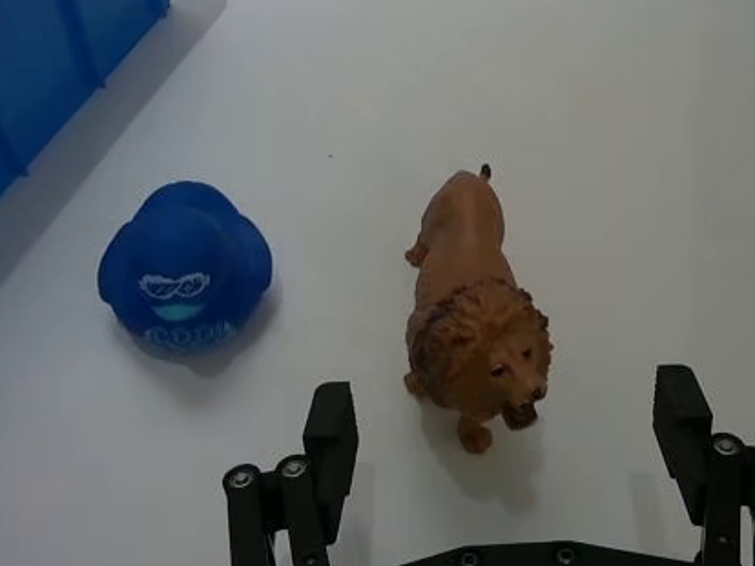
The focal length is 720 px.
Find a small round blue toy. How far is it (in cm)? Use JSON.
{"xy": [185, 272], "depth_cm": 18.7}
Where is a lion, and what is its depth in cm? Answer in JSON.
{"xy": [476, 331], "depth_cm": 15.5}
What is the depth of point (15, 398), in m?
0.195
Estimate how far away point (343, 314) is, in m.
0.233
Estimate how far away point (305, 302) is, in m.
0.233
